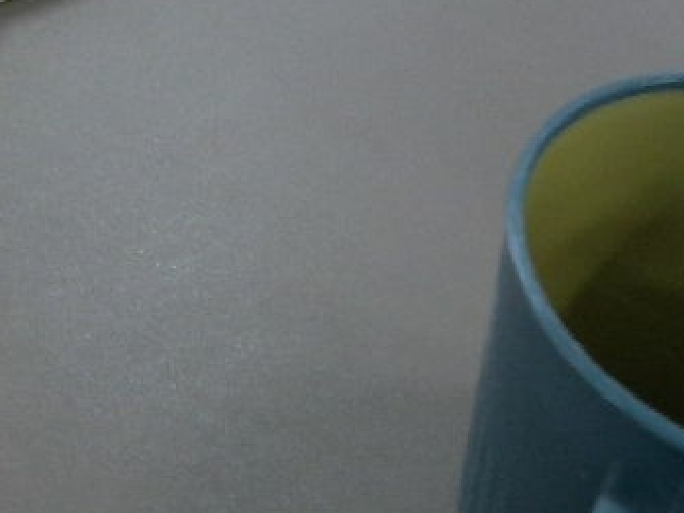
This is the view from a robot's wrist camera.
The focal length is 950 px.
How far apart, point to point, are pixel (384, 219) and pixel (248, 489)? I need it in meters.
Around 0.089 m.
How far apart, point to point, are pixel (395, 422) and pixel (133, 111)? I need it in meters.
Around 0.133 m.
How far apart, point to point, are pixel (217, 160) and pixel (482, 420)? I need it in meters.
Around 0.140 m.
Estimate depth: pixel (482, 420). I need it in meters.
Around 0.169 m.
the depth at pixel (384, 219)? I need it in meters.
Around 0.268 m.
Could you estimate how far pixel (68, 413) is from the camera? I need it in meters.
Around 0.223 m.
What's the depth of pixel (395, 422) in this frame? I need it in meters.
Around 0.223 m.
Tell me the distance from the viewpoint to pixel (217, 160). I need it in meters.
Around 0.281 m.
